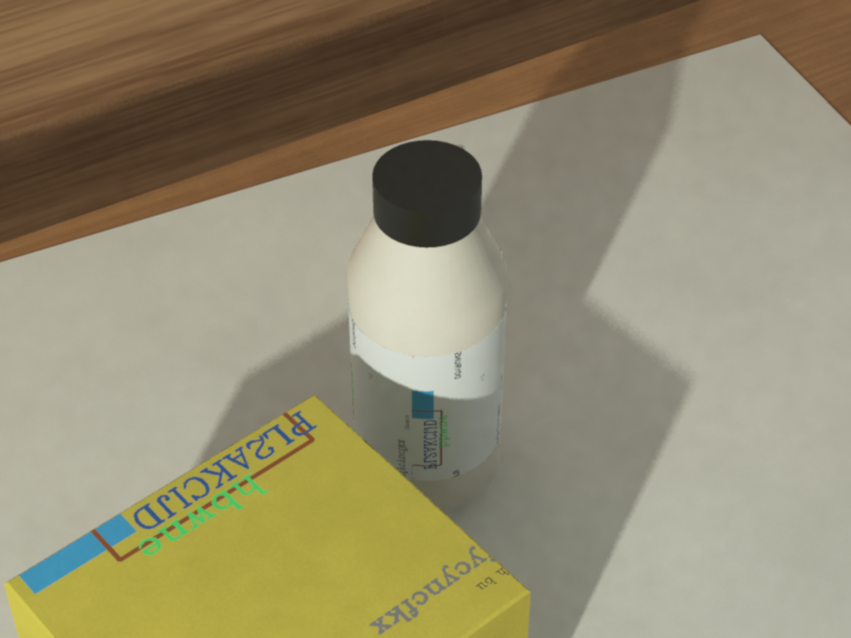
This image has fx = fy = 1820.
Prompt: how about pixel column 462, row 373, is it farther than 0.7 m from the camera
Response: No

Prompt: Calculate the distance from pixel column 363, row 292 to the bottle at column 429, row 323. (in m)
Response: Approximately 0.021 m.

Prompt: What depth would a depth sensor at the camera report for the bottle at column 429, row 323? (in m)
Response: Approximately 0.505 m.

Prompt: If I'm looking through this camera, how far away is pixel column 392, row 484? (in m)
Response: Depth: 0.477 m.

